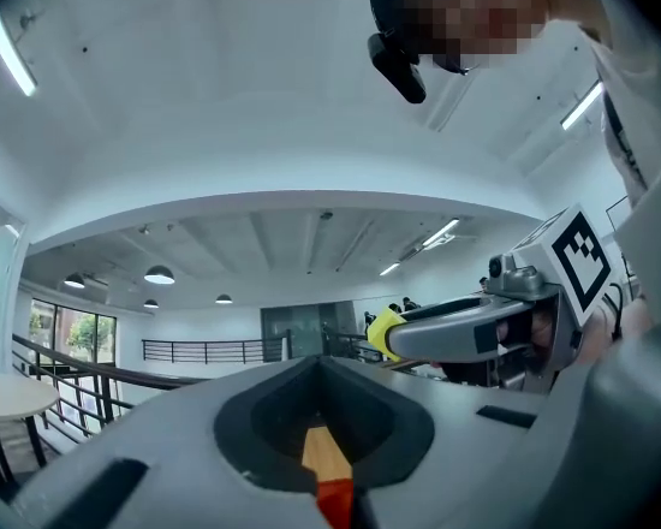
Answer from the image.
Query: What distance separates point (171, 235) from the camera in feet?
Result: 10.6
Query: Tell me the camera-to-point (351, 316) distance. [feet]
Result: 21.5
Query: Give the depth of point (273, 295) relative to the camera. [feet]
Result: 21.0
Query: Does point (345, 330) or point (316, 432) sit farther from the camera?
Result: point (345, 330)
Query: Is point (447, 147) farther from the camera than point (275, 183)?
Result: yes
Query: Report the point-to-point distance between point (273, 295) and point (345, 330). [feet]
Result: 9.6
